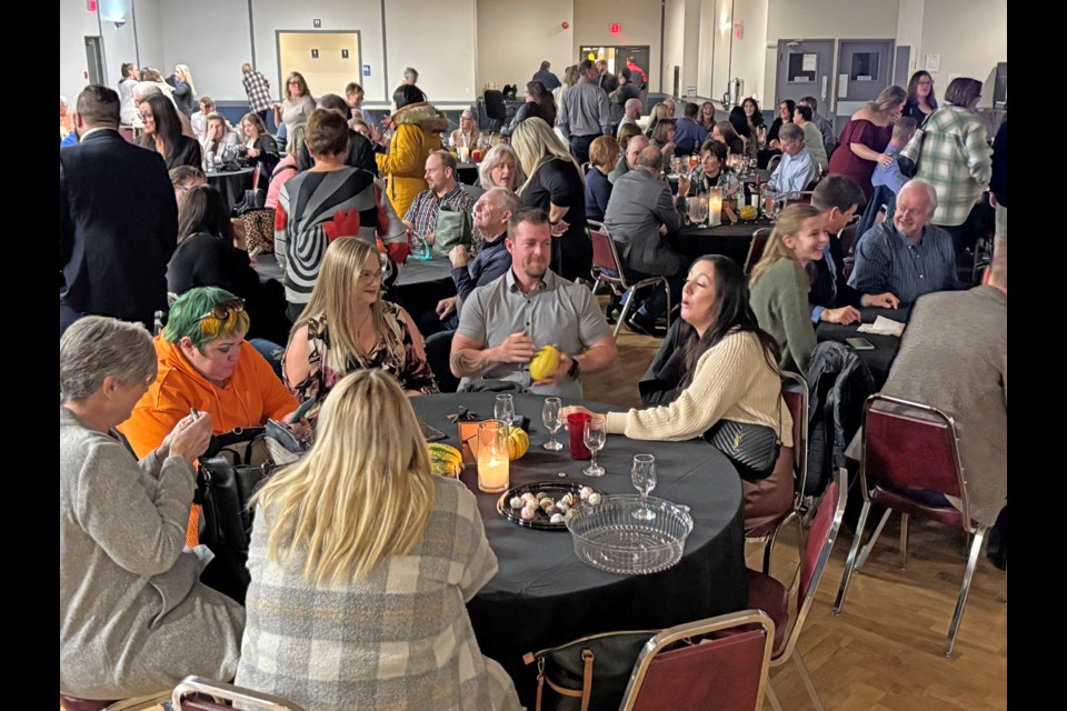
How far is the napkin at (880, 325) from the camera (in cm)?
433.6
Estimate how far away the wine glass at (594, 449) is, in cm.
285.7
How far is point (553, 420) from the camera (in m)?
3.023
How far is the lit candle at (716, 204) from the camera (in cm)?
701.6
